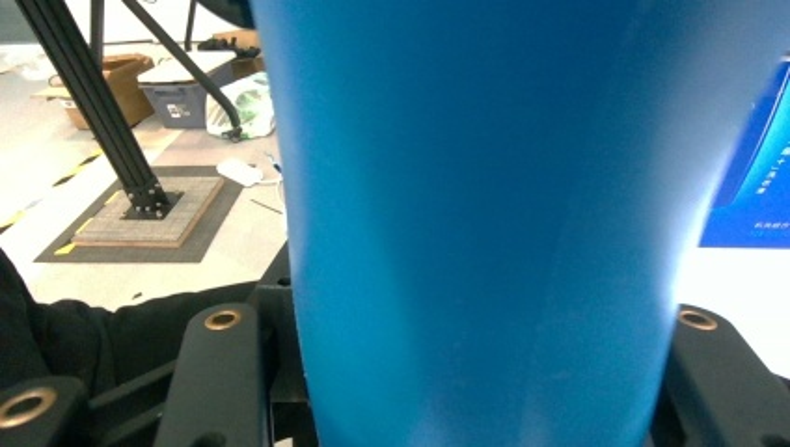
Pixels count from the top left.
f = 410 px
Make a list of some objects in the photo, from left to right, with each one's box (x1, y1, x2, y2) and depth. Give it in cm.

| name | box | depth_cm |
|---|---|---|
| black metal stand | [17, 0, 175, 218] | 123.3 |
| cardboard box | [34, 54, 153, 130] | 241.1 |
| gray storage bin | [140, 61, 235, 129] | 237.8 |
| white plastic bag | [205, 73, 274, 140] | 236.6 |
| white power adapter | [216, 158, 265, 186] | 195.7 |
| blue box | [701, 58, 790, 248] | 32.0 |

